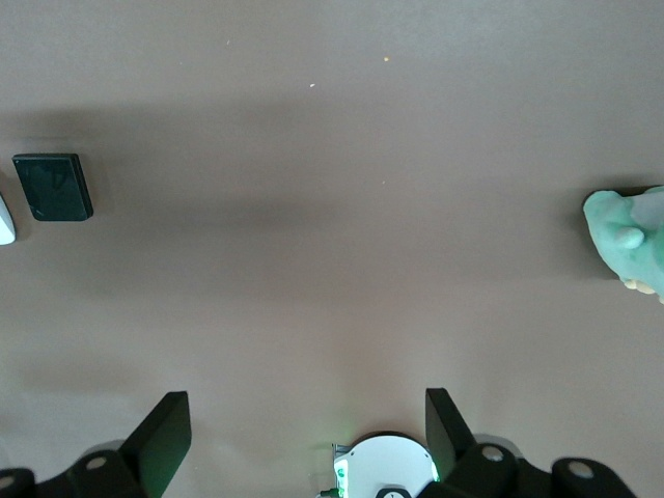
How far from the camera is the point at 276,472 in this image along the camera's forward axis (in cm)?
73.2

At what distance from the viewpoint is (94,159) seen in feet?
1.597

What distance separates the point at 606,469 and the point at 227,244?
0.485 meters

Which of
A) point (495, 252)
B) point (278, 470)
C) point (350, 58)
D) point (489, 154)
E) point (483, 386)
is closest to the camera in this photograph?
point (350, 58)

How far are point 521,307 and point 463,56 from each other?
335 mm

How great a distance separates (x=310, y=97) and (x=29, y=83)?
319 mm

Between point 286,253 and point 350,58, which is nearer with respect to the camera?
point 350,58

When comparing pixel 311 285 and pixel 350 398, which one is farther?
pixel 350 398

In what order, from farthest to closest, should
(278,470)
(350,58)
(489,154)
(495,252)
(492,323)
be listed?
(278,470) → (492,323) → (495,252) → (489,154) → (350,58)

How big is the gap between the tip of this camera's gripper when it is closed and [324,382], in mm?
487

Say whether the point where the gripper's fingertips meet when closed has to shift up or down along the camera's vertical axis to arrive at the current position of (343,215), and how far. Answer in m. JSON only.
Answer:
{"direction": "up", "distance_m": 0.104}

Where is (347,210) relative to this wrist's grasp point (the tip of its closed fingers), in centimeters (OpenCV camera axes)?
(2.6, -11.0, 33.8)

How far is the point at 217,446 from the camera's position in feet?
2.320

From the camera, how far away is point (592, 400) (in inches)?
24.42

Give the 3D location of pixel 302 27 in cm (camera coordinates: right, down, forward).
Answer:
(-3.3, -23.2, 41.5)

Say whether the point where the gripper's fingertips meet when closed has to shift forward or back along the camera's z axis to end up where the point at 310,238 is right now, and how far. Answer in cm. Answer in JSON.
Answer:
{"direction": "forward", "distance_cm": 35.7}

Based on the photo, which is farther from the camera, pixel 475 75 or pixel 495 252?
pixel 495 252

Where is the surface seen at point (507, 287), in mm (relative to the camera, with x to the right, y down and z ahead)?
(234, 50, 539)

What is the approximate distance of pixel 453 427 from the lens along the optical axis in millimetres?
118

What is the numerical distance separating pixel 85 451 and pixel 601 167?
934 mm

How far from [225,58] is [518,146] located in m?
0.341

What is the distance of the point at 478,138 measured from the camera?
0.456 metres

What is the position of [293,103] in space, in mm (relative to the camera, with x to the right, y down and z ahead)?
(-46, -165, 449)

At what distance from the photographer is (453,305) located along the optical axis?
1.822ft

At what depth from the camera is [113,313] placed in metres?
0.589

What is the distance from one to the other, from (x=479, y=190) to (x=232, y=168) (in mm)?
299

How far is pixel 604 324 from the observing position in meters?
0.557
